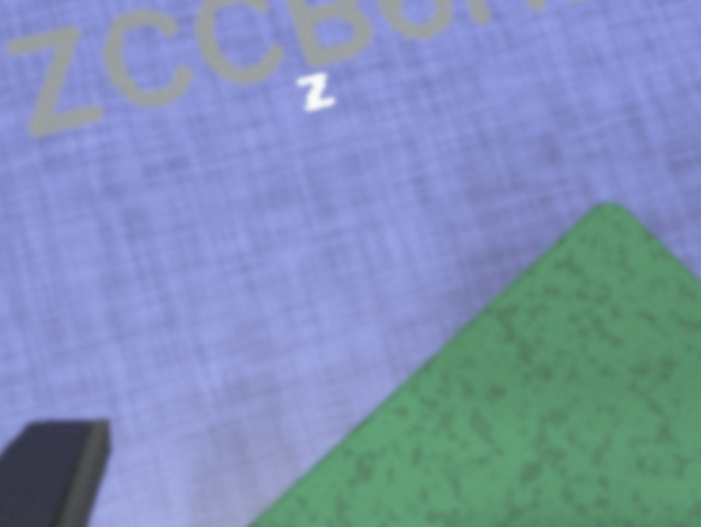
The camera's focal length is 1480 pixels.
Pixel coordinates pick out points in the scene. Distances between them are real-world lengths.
Input: Between point <209, 291> and point <512, 196>, what's the distance?
Output: 50 millimeters
Input: what is distance between point <329, 402> and point <504, 263>
Output: 35 millimeters
Input: how far away is point <78, 106> from the camera in this shot
Output: 236 millimeters
Input: How far into the scene is point <209, 291>, counting from the camera?
Output: 228 millimeters
